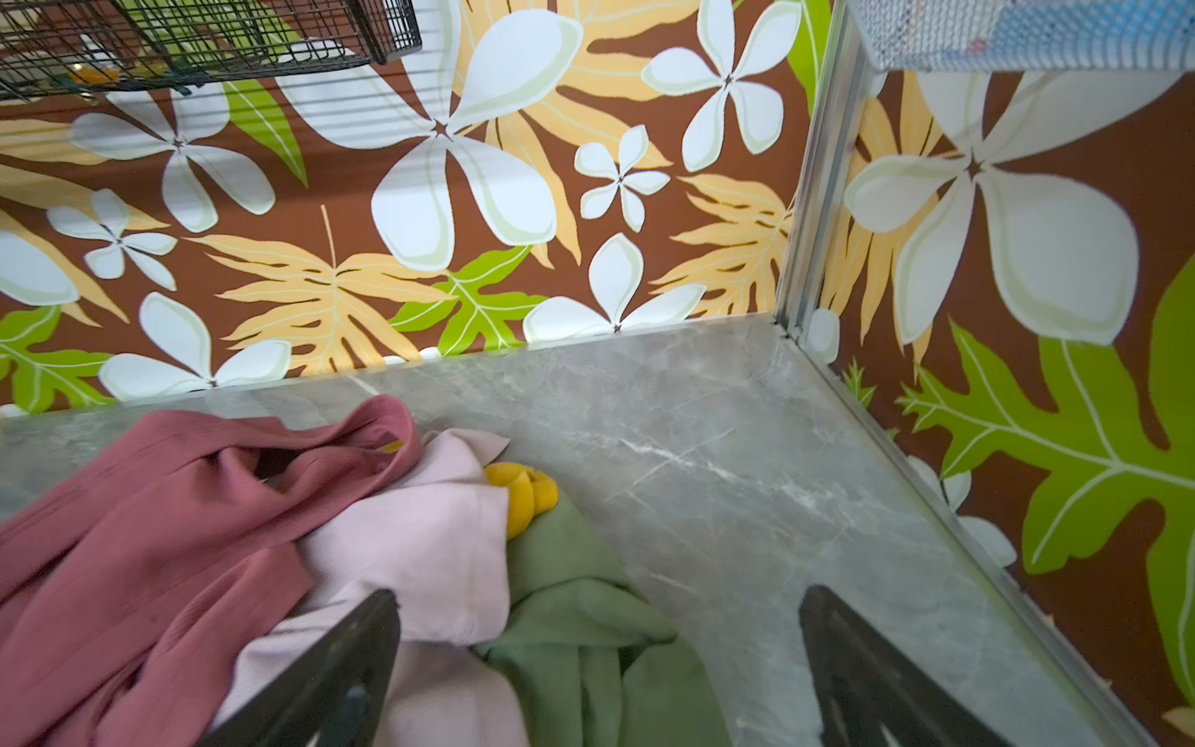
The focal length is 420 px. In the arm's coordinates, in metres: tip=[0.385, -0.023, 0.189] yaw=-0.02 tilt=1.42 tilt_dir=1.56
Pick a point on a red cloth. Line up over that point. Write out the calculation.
Red cloth: at (168, 512)
Going straight down, the gripper lands: below the picture
Gap right in the picture ≈ -0.175 m
Gap up in the picture ≈ 0.063 m
Picture right, in the arm's axes = (cos(yaw), sin(yaw)) = (cos(-0.02), sin(-0.02)) = (1.000, -0.020)
Picture up, in the arm's axes = (-sin(yaw), cos(yaw)) = (0.020, 1.000)
Move = gap right * picture right + gap up * picture up = -0.175 * (1.000, -0.020) + 0.063 * (0.020, 1.000) = (-0.174, 0.067) m
Goal = tip + move = (0.385, -0.023) + (-0.174, 0.067) = (0.211, 0.044) m
Distance to move = sqrt((-0.174)^2 + 0.067^2) = 0.186 m
Lined up before moving (within 0.02 m)? 0.186 >= 0.02, so no
